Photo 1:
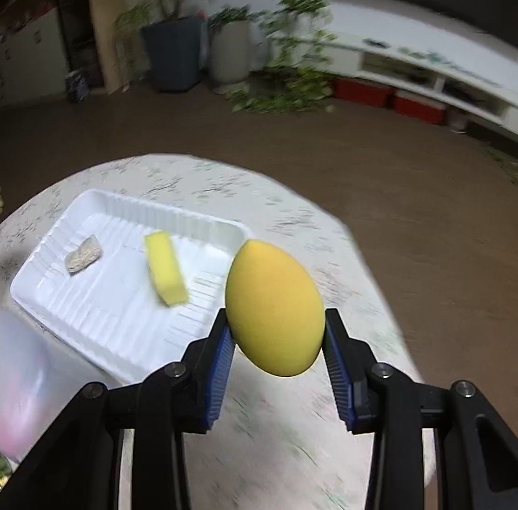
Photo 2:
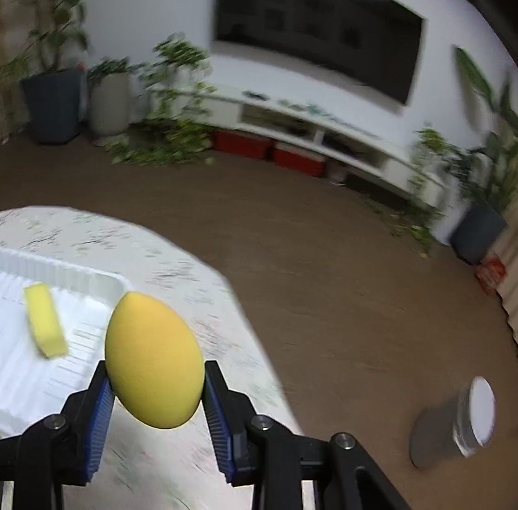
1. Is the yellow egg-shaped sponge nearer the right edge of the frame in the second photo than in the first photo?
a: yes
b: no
b
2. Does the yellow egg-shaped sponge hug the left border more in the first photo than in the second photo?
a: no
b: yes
a
